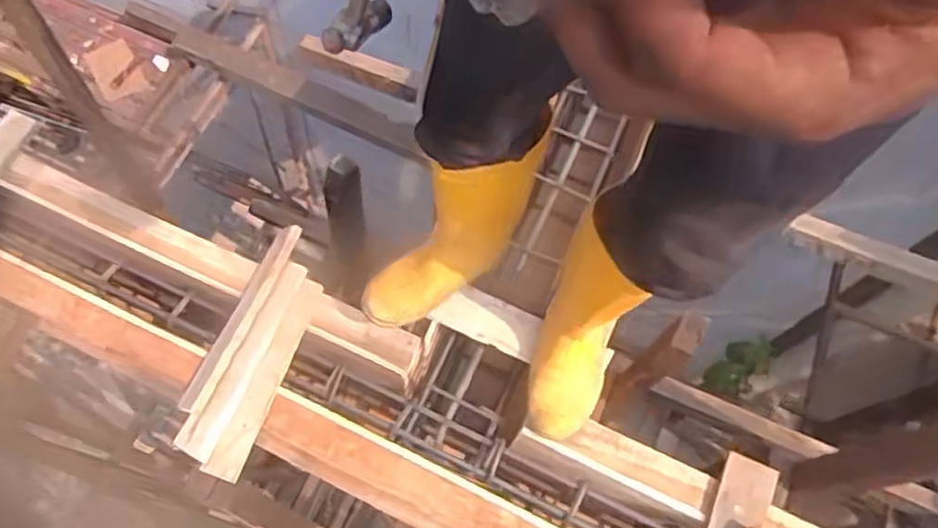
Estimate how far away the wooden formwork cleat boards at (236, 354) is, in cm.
116.5
